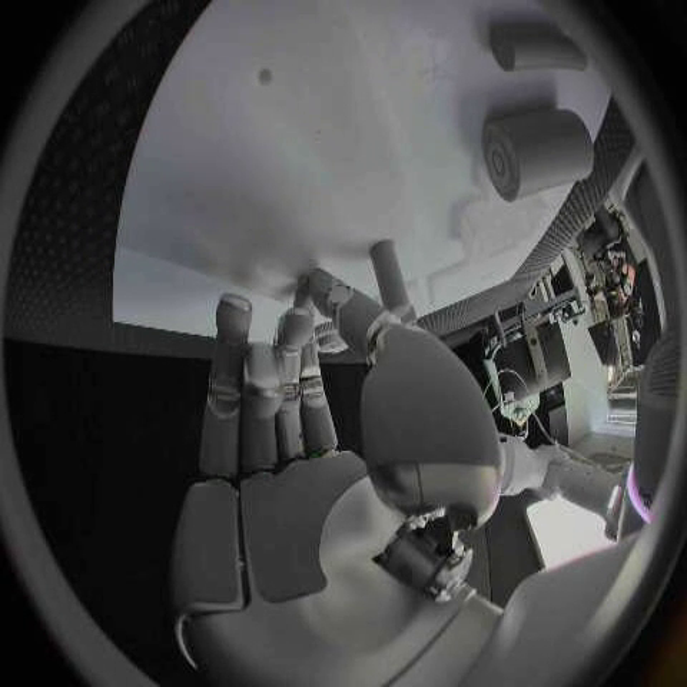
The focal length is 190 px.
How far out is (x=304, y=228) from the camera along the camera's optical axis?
9.1cm

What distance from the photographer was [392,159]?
2.65 inches

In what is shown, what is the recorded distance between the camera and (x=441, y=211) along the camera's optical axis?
104 mm

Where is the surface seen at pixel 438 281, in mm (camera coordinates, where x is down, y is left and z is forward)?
(-59, -120, 209)

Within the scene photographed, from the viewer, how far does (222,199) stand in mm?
63

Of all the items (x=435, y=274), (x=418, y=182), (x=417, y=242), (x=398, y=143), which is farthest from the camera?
(x=435, y=274)

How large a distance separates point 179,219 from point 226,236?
0.081 feet

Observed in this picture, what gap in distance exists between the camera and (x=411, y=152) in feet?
0.215

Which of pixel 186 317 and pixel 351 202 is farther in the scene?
pixel 186 317

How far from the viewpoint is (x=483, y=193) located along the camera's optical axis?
9.2 cm

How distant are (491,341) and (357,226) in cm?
146.3

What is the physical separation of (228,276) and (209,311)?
0.053m

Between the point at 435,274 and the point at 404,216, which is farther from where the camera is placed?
the point at 435,274

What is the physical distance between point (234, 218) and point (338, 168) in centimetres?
4.9

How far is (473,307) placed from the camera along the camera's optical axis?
0.393 m

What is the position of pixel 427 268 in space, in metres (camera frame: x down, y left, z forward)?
(-0.059, -0.087, 0.173)

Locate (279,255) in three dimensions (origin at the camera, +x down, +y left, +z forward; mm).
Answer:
(-40, 34, 104)

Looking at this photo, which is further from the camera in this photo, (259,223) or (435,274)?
(435,274)

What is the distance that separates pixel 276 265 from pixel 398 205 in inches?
3.00

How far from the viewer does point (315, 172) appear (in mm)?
66

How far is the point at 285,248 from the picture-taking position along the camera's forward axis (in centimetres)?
10.1

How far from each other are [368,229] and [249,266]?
72mm

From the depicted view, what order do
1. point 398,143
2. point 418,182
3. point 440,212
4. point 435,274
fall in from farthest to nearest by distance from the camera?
point 435,274, point 440,212, point 418,182, point 398,143
